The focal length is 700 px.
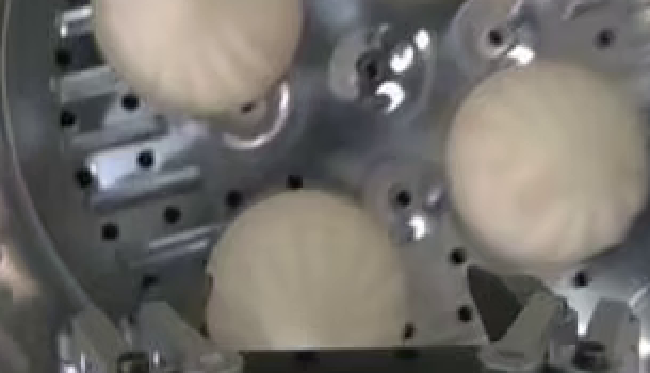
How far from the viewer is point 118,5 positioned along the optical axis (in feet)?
0.739

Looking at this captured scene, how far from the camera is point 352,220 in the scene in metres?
0.257

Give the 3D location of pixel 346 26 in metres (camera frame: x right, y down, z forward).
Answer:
(0.008, -0.062, 0.271)

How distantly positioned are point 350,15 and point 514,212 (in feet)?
0.322

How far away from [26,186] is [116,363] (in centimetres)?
13.7

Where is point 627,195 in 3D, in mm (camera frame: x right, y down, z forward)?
(102, 3, 236)

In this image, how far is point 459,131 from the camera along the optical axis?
0.827ft

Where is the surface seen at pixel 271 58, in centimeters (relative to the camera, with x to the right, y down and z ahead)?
(-1.8, -4.4, 24.1)

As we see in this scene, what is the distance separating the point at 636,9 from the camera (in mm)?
272

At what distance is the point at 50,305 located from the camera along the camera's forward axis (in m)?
0.248

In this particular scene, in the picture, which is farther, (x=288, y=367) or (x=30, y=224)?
(x=30, y=224)

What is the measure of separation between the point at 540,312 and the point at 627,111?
0.105 meters

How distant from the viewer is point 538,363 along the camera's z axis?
0.152 metres

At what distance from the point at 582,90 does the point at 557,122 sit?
0.017 m

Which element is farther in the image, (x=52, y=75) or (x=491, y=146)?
(x=52, y=75)

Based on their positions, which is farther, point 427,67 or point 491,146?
point 427,67

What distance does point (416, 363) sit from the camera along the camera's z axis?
0.155 m

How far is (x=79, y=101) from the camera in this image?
0.878 ft

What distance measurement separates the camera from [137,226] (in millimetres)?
274

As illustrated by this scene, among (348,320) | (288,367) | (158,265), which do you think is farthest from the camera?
(158,265)

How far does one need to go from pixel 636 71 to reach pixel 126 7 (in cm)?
19.3

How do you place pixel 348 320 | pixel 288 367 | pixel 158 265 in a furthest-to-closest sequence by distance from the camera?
pixel 158 265 → pixel 348 320 → pixel 288 367

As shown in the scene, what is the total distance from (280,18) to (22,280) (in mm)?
124
